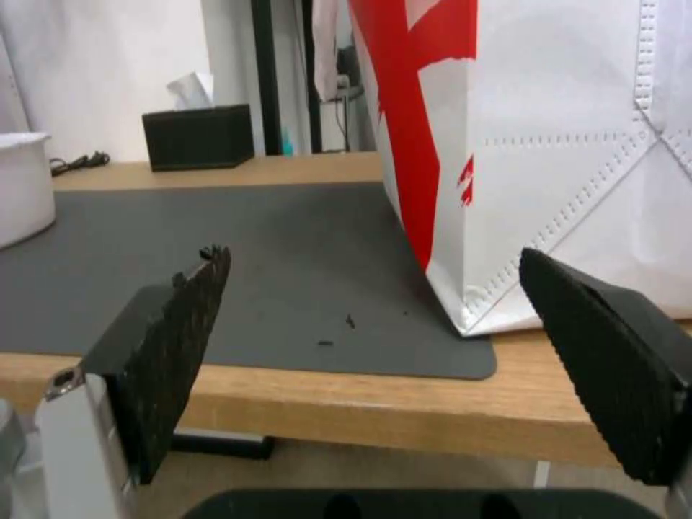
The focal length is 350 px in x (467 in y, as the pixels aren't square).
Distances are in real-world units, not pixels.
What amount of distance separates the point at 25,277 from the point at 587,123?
537 mm

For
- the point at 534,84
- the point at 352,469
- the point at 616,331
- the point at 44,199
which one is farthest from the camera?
the point at 352,469

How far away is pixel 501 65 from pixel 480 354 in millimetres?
135

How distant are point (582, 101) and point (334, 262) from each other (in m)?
0.240

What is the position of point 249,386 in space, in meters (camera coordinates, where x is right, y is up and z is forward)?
(-0.064, -0.064, 0.233)

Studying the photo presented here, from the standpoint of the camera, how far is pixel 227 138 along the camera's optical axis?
748 mm

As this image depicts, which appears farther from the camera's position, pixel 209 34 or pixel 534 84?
pixel 209 34

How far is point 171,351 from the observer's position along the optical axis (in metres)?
0.090

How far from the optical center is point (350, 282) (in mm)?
338

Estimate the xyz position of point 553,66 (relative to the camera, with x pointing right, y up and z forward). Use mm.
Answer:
(118, 82, 198)

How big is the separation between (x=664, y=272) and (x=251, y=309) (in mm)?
303

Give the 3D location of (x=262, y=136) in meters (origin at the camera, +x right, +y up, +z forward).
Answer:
(-0.268, 0.291, 1.120)

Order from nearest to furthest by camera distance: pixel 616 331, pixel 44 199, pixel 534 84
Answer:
pixel 616 331 → pixel 534 84 → pixel 44 199

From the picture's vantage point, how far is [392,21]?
237 millimetres

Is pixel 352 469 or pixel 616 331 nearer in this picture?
pixel 616 331

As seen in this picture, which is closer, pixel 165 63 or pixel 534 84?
pixel 534 84

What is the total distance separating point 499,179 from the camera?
0.704 ft

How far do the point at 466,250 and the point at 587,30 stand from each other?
0.367 ft

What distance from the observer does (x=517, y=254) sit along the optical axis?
0.226m

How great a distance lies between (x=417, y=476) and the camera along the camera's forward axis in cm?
112.3

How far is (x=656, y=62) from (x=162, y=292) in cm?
26.0

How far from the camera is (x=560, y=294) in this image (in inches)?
4.05

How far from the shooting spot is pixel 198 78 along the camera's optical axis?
0.763 m
